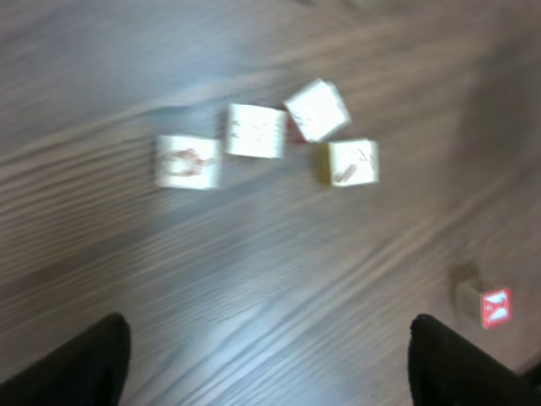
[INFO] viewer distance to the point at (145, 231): 10 inches
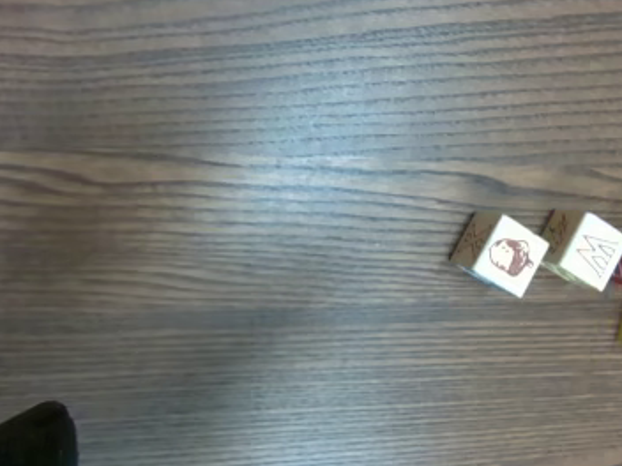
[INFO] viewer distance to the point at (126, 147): 10 inches
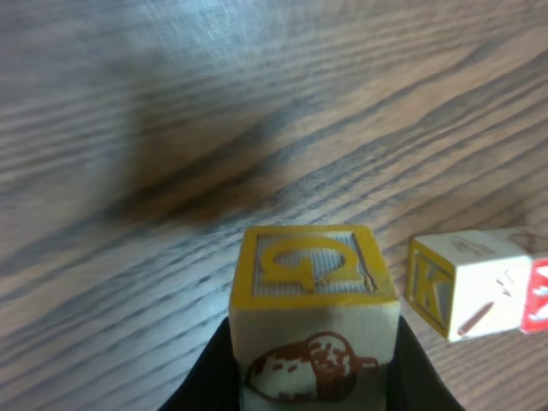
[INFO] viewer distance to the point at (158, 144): 5 inches
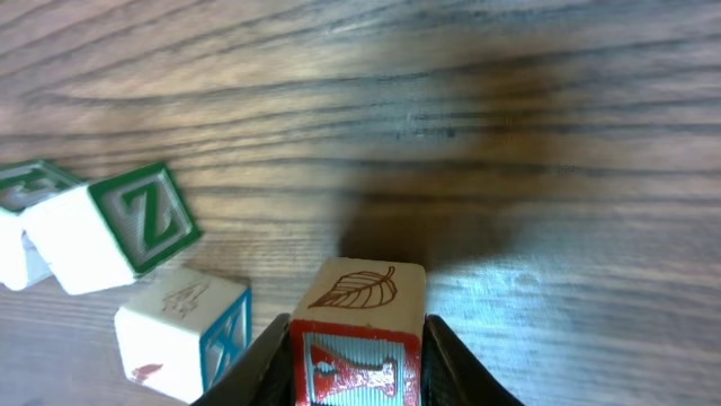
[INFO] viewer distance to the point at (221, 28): 4 inches
